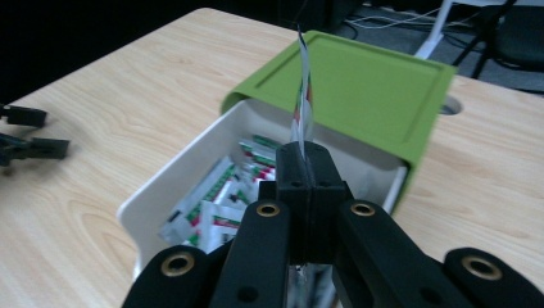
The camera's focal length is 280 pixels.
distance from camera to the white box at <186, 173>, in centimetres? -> 20.0 centimetres
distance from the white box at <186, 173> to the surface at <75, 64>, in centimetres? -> 79.4 centimetres
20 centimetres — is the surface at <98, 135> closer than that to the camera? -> nope
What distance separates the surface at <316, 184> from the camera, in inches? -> 3.1 inches
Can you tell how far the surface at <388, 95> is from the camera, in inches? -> 8.2 inches
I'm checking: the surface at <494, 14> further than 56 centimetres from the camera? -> yep
